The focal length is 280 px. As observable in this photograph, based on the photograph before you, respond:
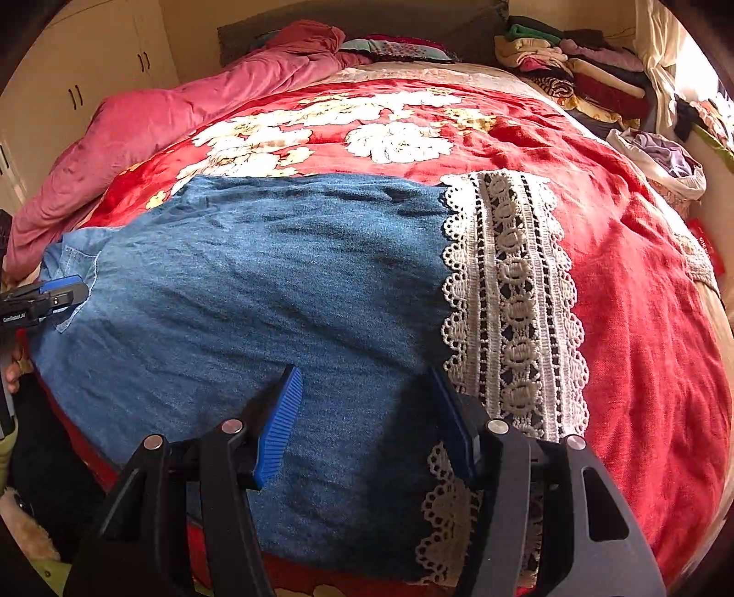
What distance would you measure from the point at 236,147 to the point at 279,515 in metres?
0.369

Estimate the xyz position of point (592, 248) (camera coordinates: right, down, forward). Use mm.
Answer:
(153, -36, 140)

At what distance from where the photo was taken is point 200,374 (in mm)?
112

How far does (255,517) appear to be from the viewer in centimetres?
7.7

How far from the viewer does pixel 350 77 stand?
27.47 inches

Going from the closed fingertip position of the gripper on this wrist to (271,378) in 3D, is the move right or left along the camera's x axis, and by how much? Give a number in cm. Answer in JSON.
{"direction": "left", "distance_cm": 3.9}

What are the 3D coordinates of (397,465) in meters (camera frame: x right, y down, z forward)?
(0.012, 0.058, 0.089)

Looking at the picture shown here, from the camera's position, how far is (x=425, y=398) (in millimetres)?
101

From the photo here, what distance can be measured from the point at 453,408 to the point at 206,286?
0.134 m

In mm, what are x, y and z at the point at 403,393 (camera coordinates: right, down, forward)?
(15, 34, 103)

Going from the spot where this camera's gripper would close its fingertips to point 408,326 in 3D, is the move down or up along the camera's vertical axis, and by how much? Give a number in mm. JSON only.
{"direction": "up", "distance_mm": 27}

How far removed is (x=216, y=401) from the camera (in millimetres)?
105

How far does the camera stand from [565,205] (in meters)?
0.156

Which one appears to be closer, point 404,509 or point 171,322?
point 404,509

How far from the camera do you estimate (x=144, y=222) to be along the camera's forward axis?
7.89 inches

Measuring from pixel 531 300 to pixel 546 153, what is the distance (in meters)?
0.190

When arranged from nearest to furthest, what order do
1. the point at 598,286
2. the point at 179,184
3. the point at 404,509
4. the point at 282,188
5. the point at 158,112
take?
1. the point at 404,509
2. the point at 598,286
3. the point at 282,188
4. the point at 179,184
5. the point at 158,112

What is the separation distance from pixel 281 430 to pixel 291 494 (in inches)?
1.08

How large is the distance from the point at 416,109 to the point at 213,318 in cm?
36.3

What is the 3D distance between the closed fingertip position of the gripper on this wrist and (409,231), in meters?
0.077

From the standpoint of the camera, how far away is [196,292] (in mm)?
136

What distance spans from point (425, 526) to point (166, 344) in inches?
5.79

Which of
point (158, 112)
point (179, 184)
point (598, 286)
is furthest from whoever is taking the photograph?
point (158, 112)

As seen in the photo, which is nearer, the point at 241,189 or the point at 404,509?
the point at 404,509

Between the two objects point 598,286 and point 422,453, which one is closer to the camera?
point 422,453

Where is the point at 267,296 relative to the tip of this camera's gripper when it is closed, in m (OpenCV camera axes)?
(-0.048, -0.040, 0.001)

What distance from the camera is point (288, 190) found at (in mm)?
181
